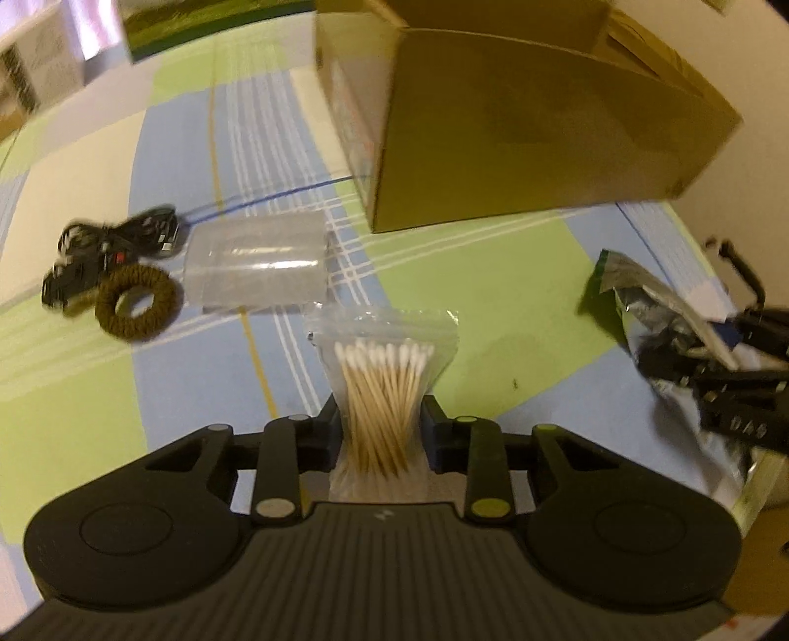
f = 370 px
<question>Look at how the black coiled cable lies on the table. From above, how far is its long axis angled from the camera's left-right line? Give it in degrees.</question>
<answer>9</answer>
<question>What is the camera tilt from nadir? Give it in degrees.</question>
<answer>25</answer>
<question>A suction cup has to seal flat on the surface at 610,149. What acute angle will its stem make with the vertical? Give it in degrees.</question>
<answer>88</answer>
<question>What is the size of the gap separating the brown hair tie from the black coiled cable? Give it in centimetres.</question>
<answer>1.7</answer>
